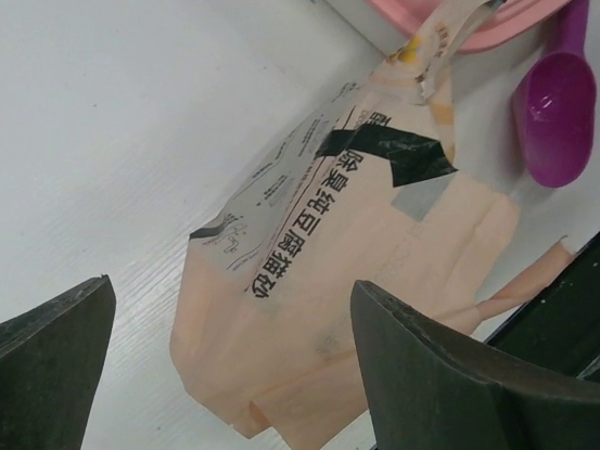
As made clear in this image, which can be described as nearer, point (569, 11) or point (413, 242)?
point (413, 242)

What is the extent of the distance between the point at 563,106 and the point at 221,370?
0.372 metres

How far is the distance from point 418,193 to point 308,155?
7.4 centimetres

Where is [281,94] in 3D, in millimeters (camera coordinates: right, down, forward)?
(-17, -115, 419)

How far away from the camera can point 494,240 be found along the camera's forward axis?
246 mm

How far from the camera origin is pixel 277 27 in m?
0.431

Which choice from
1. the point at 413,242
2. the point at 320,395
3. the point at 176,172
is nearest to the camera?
the point at 320,395

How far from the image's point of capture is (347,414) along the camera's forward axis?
21.5 centimetres

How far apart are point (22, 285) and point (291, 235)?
0.256 metres

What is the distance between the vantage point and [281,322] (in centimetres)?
22.6

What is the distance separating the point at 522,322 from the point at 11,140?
0.460m

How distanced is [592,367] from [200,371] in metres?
0.346

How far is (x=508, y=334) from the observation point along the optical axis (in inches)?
16.06

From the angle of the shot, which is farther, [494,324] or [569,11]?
[569,11]

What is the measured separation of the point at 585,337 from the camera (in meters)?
0.414

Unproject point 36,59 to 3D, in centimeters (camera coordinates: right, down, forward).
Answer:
(-23.4, -14.8, 39.4)

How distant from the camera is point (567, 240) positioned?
0.431 m

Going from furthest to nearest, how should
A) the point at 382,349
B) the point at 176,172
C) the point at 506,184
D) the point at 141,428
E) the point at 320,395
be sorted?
the point at 506,184 > the point at 176,172 > the point at 141,428 > the point at 320,395 > the point at 382,349

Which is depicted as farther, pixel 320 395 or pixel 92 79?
pixel 92 79

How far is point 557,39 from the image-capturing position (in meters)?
0.438

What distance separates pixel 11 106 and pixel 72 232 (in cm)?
12.6

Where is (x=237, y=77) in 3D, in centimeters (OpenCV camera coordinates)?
(-5.7, -13.1, 41.7)

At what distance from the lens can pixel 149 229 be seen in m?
0.382
